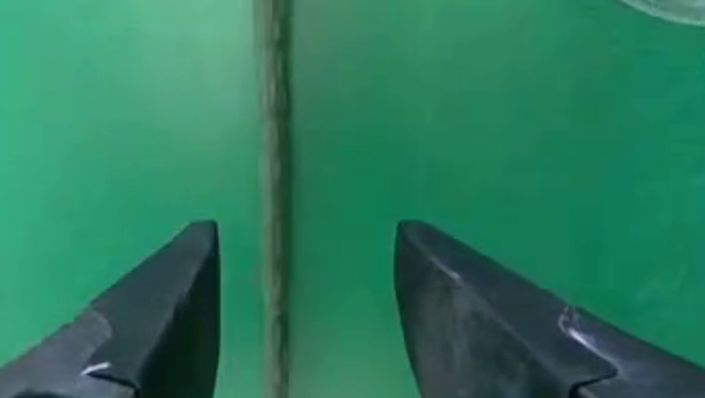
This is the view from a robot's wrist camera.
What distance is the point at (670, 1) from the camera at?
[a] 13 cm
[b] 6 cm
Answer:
a
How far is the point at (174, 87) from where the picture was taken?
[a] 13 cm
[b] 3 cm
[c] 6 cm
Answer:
a
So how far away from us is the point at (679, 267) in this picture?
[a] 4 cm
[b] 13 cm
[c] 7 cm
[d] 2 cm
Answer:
b
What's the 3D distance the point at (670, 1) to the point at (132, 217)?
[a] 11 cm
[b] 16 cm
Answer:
a
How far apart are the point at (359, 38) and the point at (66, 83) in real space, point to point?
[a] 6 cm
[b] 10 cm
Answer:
a
